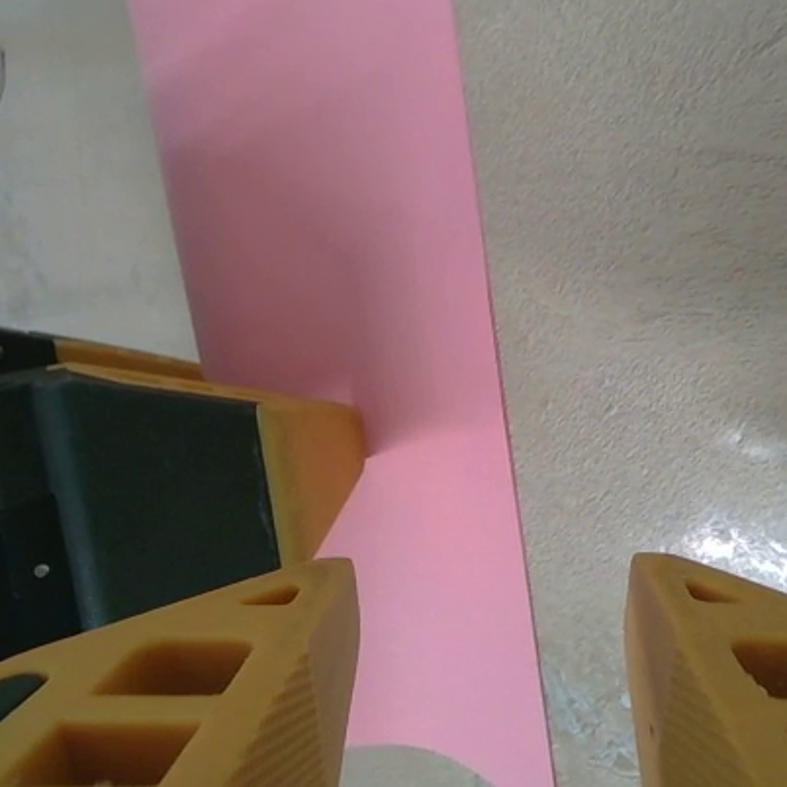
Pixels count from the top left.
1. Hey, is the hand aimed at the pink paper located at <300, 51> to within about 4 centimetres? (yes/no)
No
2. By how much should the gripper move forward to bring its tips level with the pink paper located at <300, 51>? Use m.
0.116 metres
